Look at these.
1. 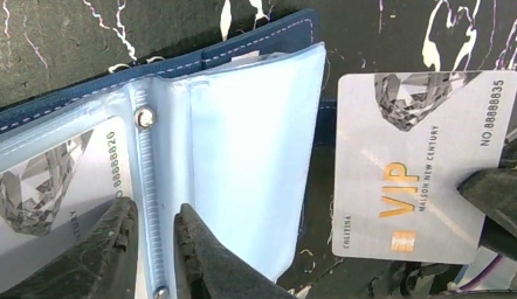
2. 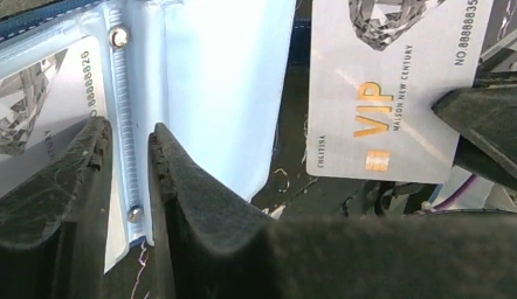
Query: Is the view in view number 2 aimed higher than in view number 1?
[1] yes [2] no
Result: [2] no
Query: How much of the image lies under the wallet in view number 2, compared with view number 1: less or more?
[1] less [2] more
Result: [2] more
